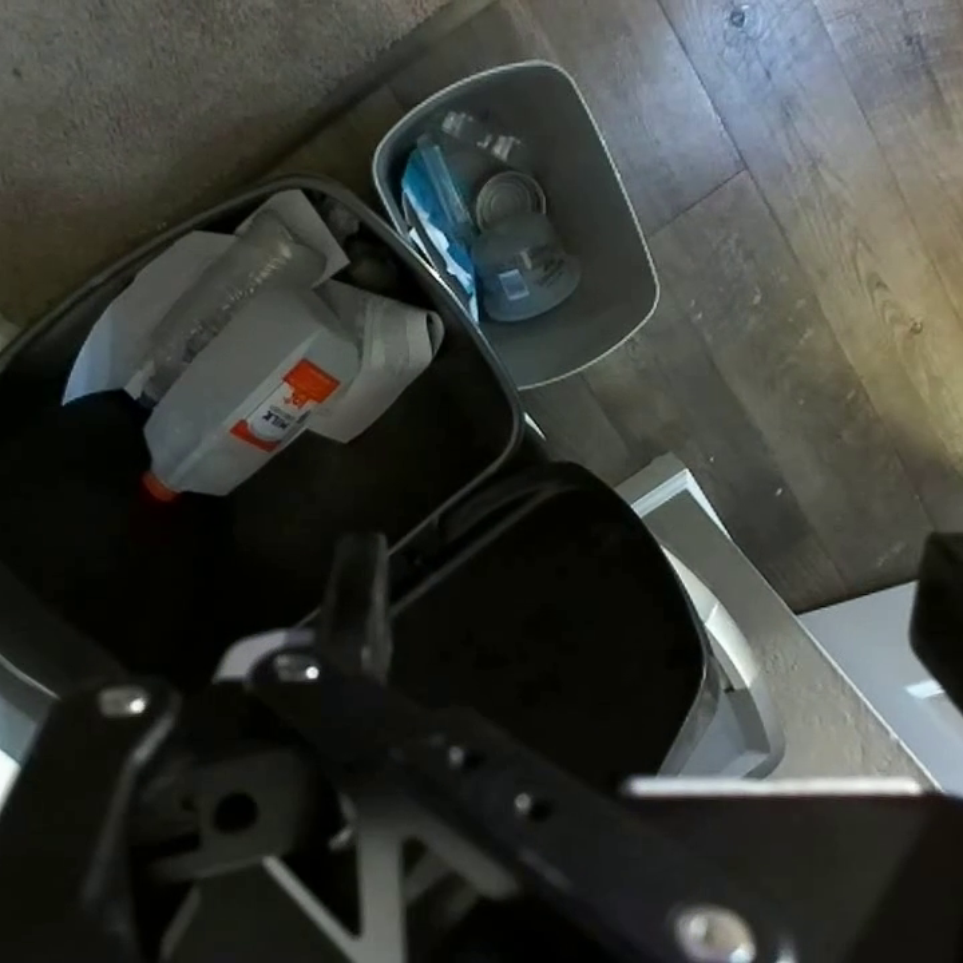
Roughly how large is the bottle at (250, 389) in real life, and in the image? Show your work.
True size ~ 26.2 cm
Edges: (149, 493), (330, 309)
Apparent size = sqrt((330 - 149)**2 + (493 - 309)**2) = 258 px
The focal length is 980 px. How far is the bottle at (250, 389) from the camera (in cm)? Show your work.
Depth = focal length * true size / apparent size = 980 * 26.2 / 258 = 99.5 cm
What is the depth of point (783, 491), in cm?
139.4
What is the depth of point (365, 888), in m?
0.099
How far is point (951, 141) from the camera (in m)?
1.239
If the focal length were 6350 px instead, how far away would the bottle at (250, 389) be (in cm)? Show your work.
Depth = focal length * true size / apparent size = 6350 * 26.2 / 258 = 644.8 cm
